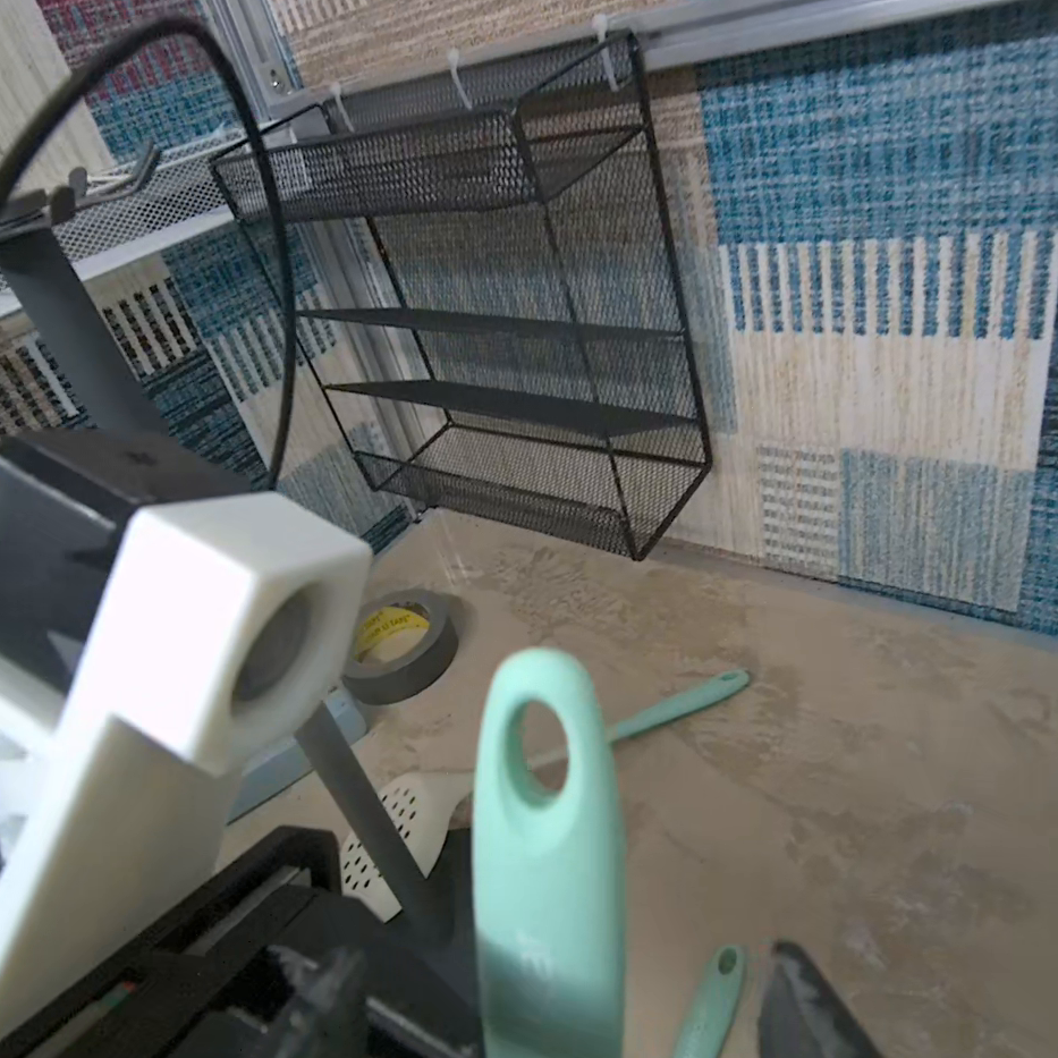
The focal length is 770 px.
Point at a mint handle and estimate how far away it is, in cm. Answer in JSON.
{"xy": [544, 834], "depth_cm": 10.4}
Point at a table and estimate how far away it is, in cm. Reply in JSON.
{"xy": [964, 846], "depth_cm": 43.4}
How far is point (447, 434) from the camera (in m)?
0.844
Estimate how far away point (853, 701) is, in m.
0.530
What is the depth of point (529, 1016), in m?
0.109
